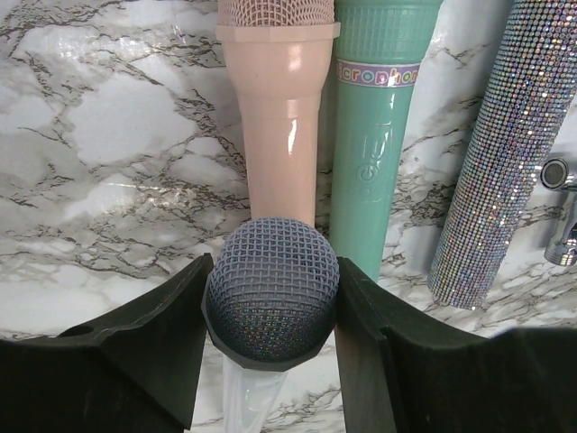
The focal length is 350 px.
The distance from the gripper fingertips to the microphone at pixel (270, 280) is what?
About 33mm

